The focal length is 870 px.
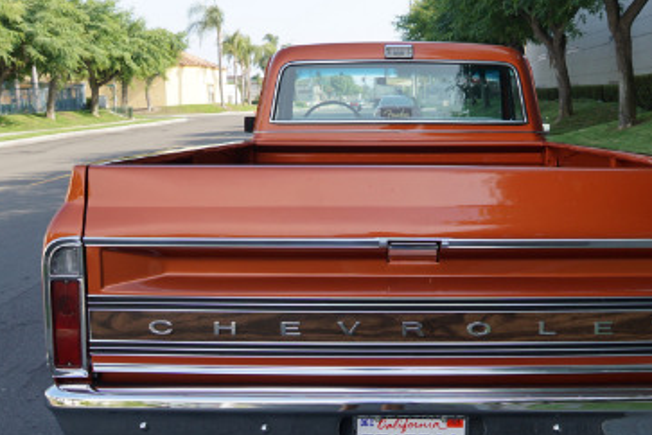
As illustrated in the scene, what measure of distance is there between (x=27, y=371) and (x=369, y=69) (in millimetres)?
2954

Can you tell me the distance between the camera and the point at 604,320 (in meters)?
2.74

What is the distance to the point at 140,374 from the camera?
2.88 m

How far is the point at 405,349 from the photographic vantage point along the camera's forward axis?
278cm

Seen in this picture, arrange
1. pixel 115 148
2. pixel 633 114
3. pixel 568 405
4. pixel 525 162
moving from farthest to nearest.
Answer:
pixel 115 148
pixel 633 114
pixel 525 162
pixel 568 405

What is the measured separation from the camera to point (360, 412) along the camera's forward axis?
2729 mm

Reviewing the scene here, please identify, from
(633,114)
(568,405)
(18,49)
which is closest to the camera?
(568,405)

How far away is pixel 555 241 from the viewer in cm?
271

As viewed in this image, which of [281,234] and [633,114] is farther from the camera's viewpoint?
[633,114]

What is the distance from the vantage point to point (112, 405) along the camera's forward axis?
112 inches

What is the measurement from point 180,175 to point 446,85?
3.28 m

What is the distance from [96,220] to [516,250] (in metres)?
1.35

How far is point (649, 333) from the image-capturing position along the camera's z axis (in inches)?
107

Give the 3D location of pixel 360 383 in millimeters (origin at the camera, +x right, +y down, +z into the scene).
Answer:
(111, 543, 2818)

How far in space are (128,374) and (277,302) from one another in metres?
0.56

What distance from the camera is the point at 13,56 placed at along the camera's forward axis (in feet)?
146

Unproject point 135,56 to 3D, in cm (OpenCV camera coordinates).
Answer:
(-1284, -1085, 6117)

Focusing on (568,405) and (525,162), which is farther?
(525,162)

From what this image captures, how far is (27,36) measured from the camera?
44.0 metres

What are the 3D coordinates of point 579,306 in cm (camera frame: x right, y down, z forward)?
(82, 29, 274)

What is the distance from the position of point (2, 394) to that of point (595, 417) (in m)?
3.77

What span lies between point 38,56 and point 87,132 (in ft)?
17.8

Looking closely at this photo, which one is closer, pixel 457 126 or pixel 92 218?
pixel 92 218
